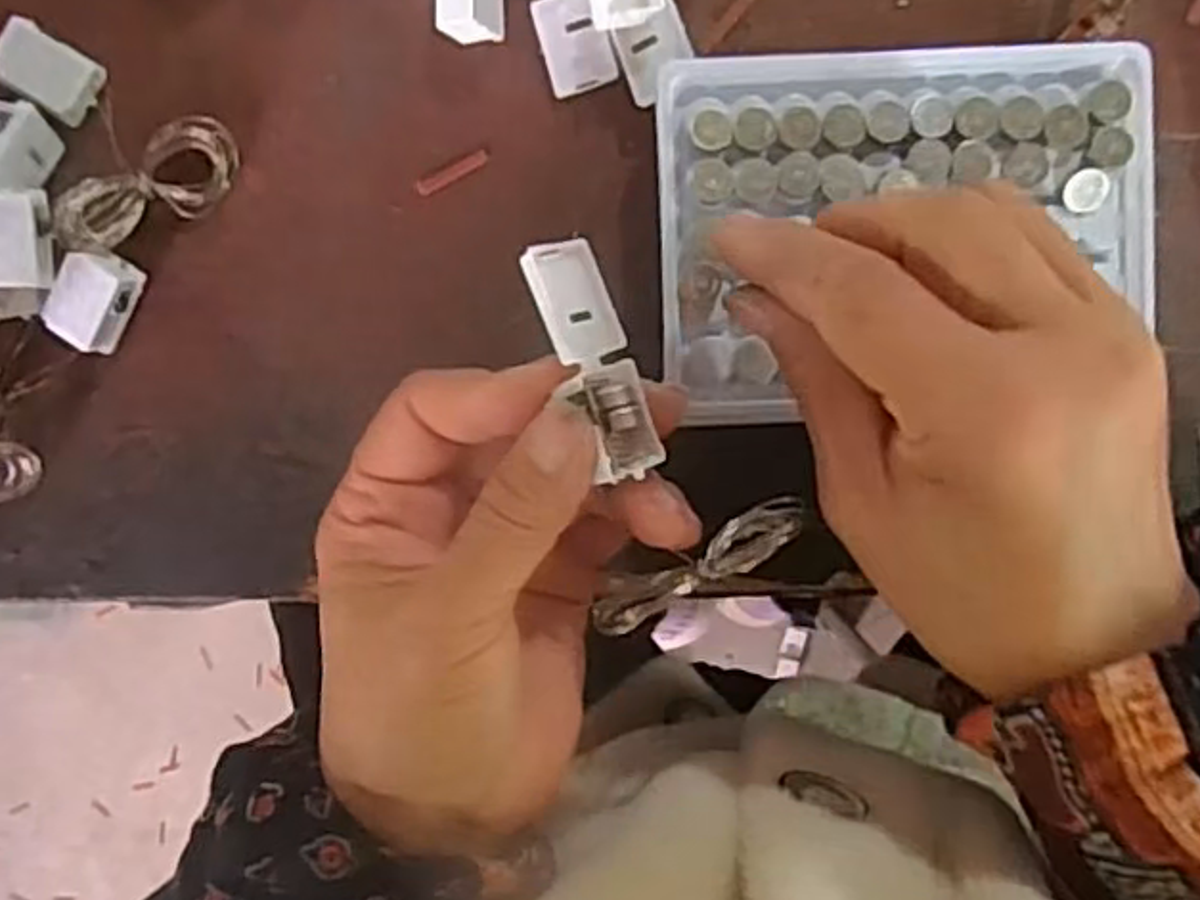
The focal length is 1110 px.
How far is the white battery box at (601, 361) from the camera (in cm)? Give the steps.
Edge pixels: (552, 243), (639, 481)
Actual span ≈ 5.9 cm
Span in pixels = √((639 − 552)² + (481 − 243)²) = 253 px
Depth = focal length × actual span ÷ span in pixels = 1110 × 5.9 ÷ 253 = 25.9 cm
